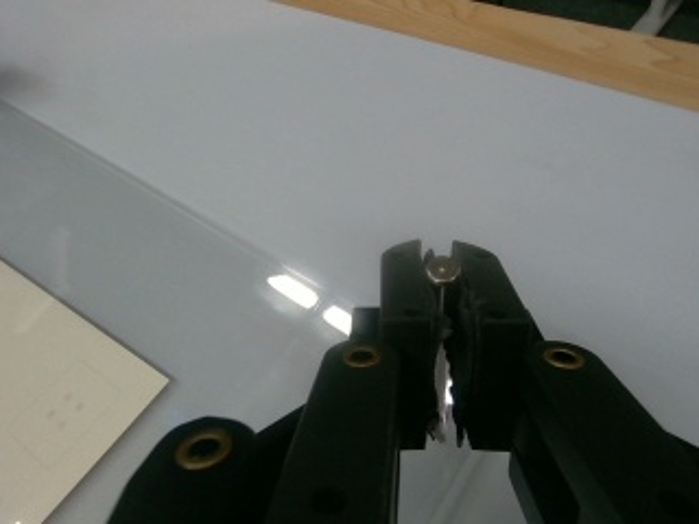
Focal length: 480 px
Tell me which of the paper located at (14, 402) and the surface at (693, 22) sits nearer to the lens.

The paper located at (14, 402).

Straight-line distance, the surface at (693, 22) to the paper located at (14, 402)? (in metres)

1.728 metres.

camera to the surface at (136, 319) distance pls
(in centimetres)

17.5 centimetres.

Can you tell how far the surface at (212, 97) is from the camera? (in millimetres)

257 millimetres.

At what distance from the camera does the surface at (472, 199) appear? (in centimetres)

18.2 centimetres.

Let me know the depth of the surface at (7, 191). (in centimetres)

23.5 centimetres.

